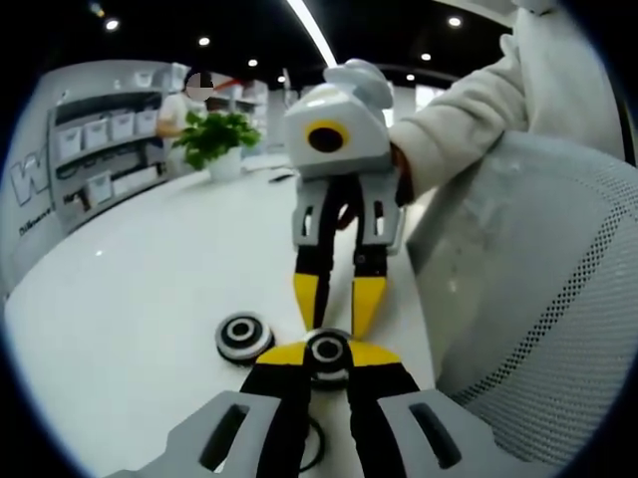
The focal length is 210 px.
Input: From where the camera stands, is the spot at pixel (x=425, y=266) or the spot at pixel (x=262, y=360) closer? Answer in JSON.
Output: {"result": "spot at pixel (x=262, y=360)"}
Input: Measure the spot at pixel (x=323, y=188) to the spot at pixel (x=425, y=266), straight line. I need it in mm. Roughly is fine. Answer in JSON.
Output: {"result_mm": 176}
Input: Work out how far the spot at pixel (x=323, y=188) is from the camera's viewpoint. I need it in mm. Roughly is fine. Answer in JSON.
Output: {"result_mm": 167}
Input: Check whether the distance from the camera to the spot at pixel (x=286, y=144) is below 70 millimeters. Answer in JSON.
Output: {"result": false}
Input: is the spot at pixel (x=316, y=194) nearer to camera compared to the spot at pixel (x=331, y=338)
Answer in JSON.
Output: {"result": false}
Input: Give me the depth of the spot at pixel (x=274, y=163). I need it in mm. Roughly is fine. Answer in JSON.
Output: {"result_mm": 1057}
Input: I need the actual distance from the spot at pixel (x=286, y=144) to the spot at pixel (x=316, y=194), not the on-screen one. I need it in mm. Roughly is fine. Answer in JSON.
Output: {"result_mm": 49}
